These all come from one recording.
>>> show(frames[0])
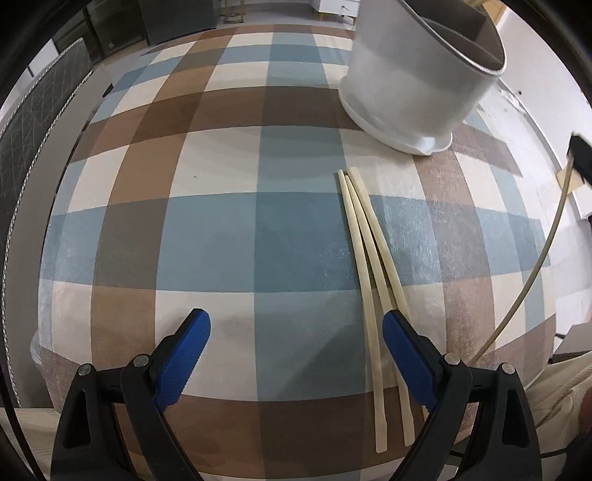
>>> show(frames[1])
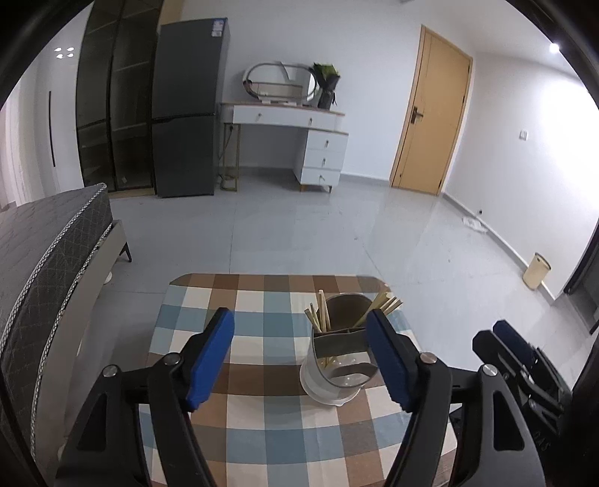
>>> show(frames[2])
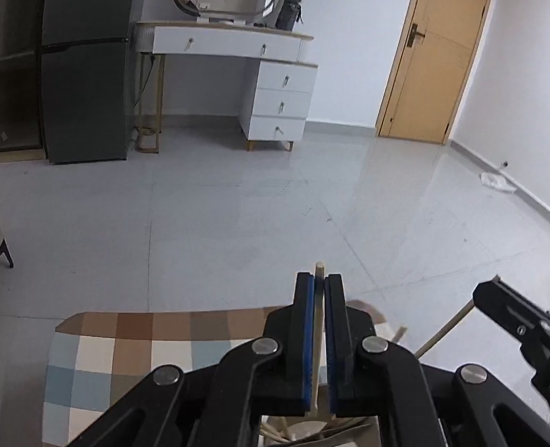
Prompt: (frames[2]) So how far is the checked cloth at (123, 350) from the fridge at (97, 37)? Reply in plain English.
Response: The checked cloth at (123, 350) and the fridge at (97, 37) are 136.9 centimetres apart.

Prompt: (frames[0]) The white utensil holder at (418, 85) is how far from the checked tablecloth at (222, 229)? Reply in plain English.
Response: The white utensil holder at (418, 85) lies at a distance from the checked tablecloth at (222, 229) of about 15.1 centimetres.

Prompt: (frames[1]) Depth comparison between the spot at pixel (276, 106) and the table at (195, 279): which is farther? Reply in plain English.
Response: Of the spot at pixel (276, 106) and the table at (195, 279), the camera is farther from the spot at pixel (276, 106).

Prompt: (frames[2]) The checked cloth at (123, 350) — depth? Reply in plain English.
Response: The estimated depth of the checked cloth at (123, 350) from the camera is 41.2 centimetres.

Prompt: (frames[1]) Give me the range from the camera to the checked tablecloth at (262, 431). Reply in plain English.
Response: From where the picture was taken, the checked tablecloth at (262, 431) is about 28.7 centimetres away.

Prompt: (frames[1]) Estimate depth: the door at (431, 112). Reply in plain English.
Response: The door at (431, 112) has a depth from the camera of 196.2 centimetres.

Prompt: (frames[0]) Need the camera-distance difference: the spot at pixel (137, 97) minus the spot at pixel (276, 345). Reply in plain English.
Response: Depth-wise, the spot at pixel (137, 97) exceeds the spot at pixel (276, 345) by 5.3 centimetres.

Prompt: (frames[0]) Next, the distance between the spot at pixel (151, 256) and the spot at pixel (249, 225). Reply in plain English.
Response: The distance separating the spot at pixel (151, 256) and the spot at pixel (249, 225) is roughly 6.7 centimetres.

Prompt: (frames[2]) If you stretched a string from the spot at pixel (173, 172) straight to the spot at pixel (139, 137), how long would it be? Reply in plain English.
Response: The spot at pixel (173, 172) and the spot at pixel (139, 137) sit about 47.3 centimetres from each other.

